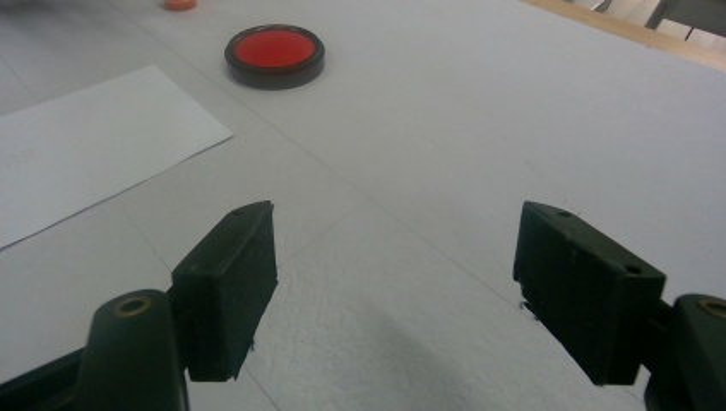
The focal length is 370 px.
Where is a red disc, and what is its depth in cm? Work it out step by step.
Pixel: (273, 47)
Opposite edges: (235, 48), (314, 48)
Span in the image = 314 - 235 = 79 px
Actual span ≈ 5.4 cm
Depth = focal length * actual span / span in the image = 370 * 5.4 / 79 = 25.3 cm
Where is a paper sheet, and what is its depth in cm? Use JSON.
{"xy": [89, 142], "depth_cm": 20.7}
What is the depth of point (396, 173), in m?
0.202
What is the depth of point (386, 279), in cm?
16.0
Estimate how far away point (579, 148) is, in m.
0.222
